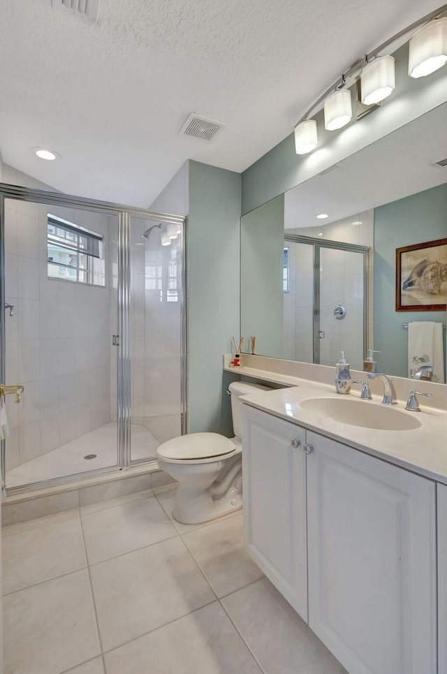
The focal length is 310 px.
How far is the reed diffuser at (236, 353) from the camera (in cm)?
249.3
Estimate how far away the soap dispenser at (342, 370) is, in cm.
157.8
